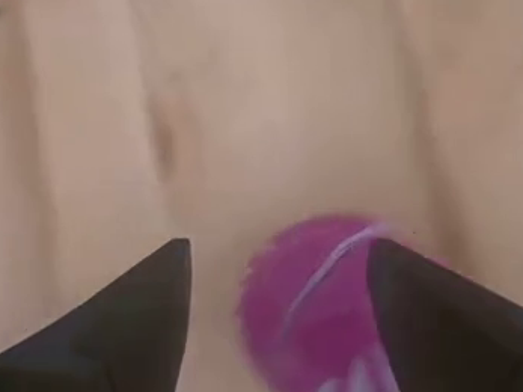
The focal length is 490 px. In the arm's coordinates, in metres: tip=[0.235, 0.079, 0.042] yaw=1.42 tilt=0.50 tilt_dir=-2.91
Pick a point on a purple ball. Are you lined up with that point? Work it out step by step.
Purple ball: pixel (323, 315)
Spot straight below the gripper: (302, 244)
Gap right in the picture ≈ 0.006 m
Gap up in the picture ≈ -0.019 m
Picture right, in the arm's axes = (cos(yaw), sin(yaw)) = (cos(1.42), sin(1.42)) = (0.150, 0.989)
Picture up, in the arm's axes = (-sin(yaw), cos(yaw)) = (-0.989, 0.150)
Move = gap right * picture right + gap up * picture up = 0.006 * (0.150, 0.989) + (-0.019) * (-0.989, 0.150) = (0.020, 0.003) m
Goal = tip + move = (0.235, 0.079) + (0.020, 0.003) = (0.255, 0.082) m
Distance to move = sqrt(0.020^2 + 0.003^2) = 0.02022 m
Lined up (within 0.02 m)? 0.02022 >= 0.02, so no
